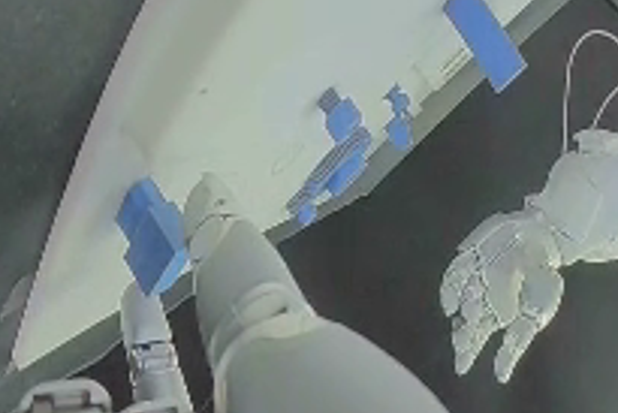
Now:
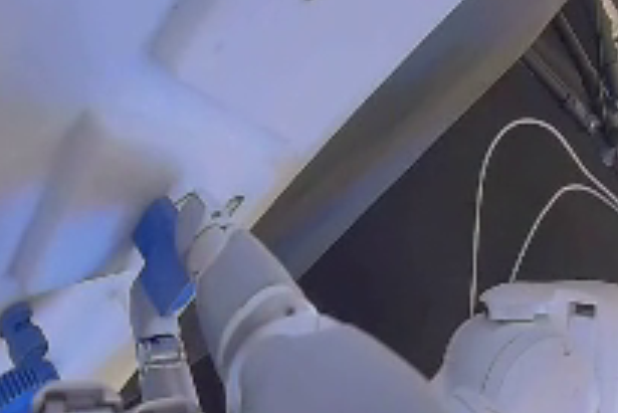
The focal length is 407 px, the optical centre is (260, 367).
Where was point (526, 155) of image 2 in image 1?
[593, 61]
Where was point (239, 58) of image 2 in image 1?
out of view
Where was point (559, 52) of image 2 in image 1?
out of view
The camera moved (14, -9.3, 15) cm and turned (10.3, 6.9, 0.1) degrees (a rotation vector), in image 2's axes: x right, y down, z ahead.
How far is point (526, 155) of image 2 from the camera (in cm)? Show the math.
Same point in image 1: (593, 61)
Lens distortion: too large to triangulate
Estimated depth ≈ 55.2 cm
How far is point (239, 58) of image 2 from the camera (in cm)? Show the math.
Same point in image 1: out of view, so can't triangulate
Estimated depth ≈ 10.0 cm
